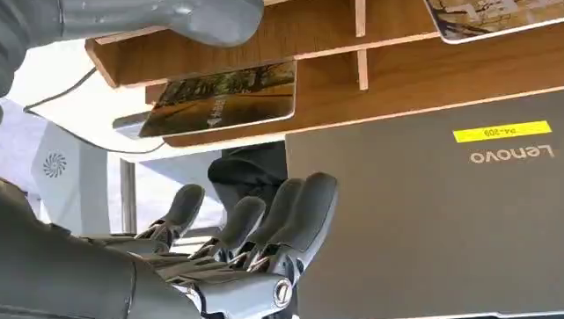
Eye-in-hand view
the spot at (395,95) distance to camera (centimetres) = 17
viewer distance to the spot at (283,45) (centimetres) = 15
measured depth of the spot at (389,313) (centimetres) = 25
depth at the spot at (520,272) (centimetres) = 26
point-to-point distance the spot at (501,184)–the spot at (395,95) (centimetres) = 18
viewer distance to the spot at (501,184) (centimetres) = 29
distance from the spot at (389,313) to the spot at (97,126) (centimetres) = 41
